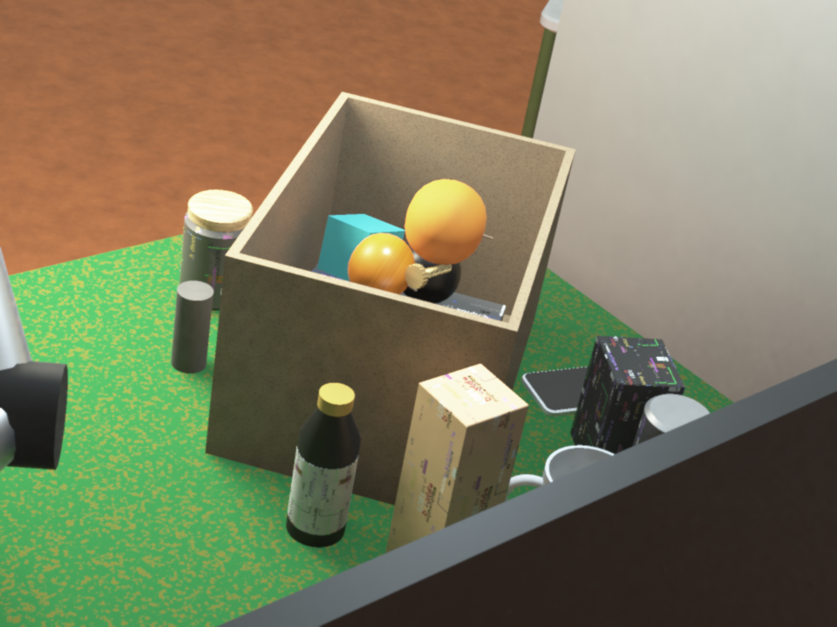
- camera to the box located at (x=622, y=390) distance pls
(in feet) Reply in plain English.
- That's 4.5 ft.
- From the bottle located at (x=324, y=470), how far is the point at (x=278, y=198) in feet? Reply in plain English.
- Around 0.9 ft, point to point.
- Who is nearer to the camera, the bolt located at (x=421, y=273) or the point at (x=23, y=213)? Reply in plain English.
- The bolt located at (x=421, y=273), it seems.
- The point at (x=561, y=270) vs the bottle located at (x=324, y=470): is the first one nearer the camera?
- no
- For this image, determine the depth of the point at (x=278, y=198). (in feet) Reply in plain English.
- It's roughly 4.4 ft from the lens.
- Which is nearer in depth, the point at (x=312, y=380) or the point at (x=520, y=387)? Reply in plain English.
- I'd say the point at (x=312, y=380).
